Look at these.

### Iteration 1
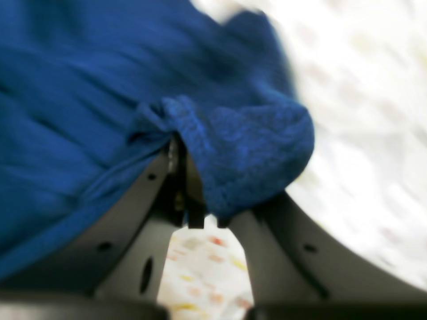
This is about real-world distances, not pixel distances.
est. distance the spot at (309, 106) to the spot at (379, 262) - 0.128 meters

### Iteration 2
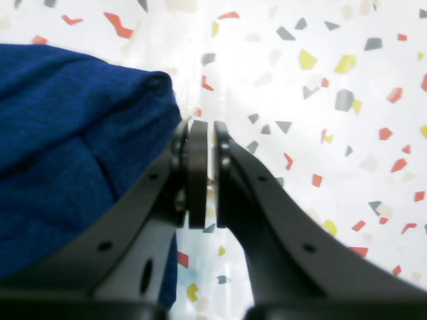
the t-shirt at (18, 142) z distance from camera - 0.130 meters
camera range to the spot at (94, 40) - 0.145 meters
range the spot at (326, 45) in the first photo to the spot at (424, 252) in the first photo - 0.158 meters
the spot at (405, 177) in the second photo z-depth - 0.168 meters
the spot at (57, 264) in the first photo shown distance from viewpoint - 0.050 meters
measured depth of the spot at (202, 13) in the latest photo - 0.148 meters
